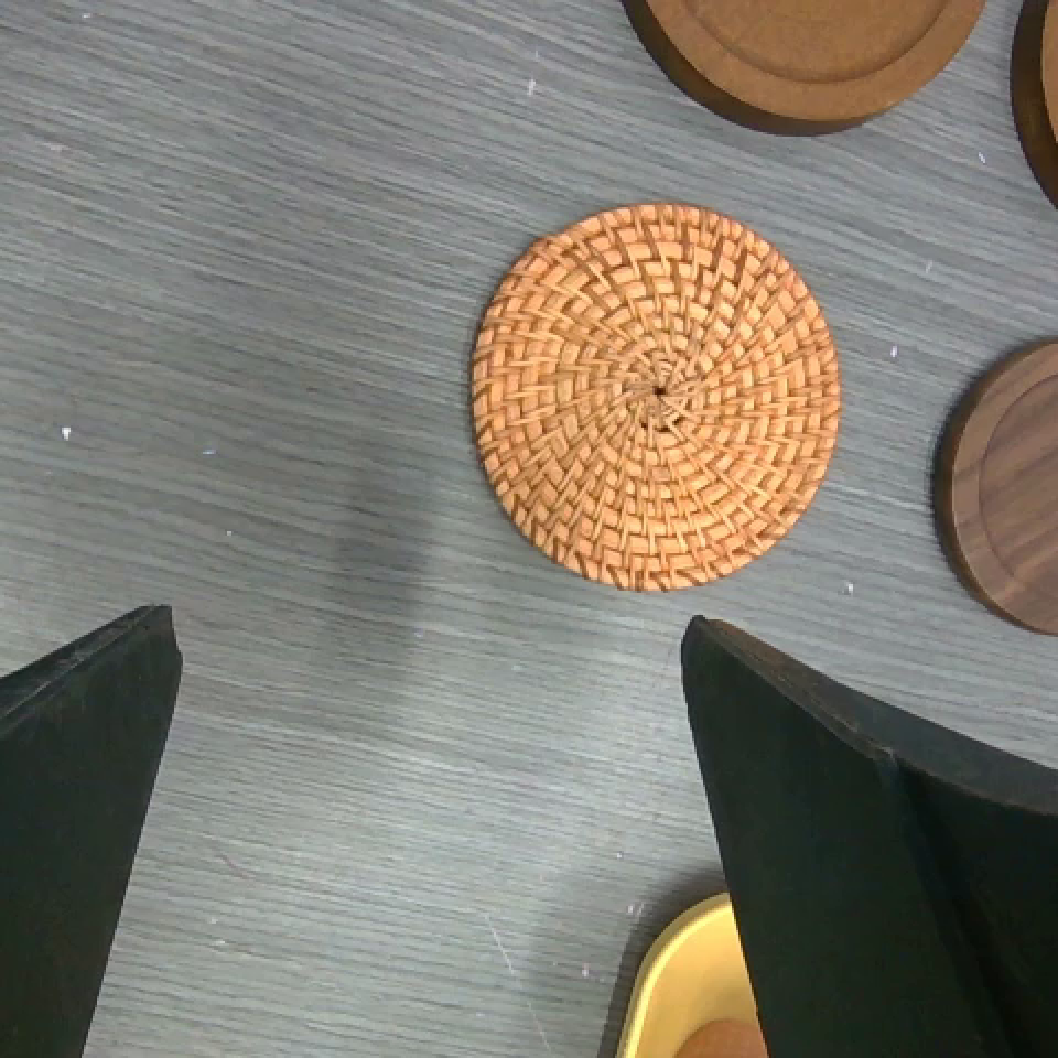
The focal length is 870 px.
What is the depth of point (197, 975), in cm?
23.6
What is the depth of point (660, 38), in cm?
23.0
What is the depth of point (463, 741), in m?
0.24
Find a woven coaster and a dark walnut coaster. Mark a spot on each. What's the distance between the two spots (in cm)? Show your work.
Woven coaster: pixel (657, 397), depth ≈ 23.9 cm
Dark walnut coaster: pixel (1054, 486), depth ≈ 25.5 cm
Difference in the image plane ≈ 12.5 cm
Depth difference = 25.5 − 23.9 = 1.6 cm
Straight-line distance = √(difference in the image plane² + depth difference²) = √(12.5² + 1.6²) = 12.6 cm
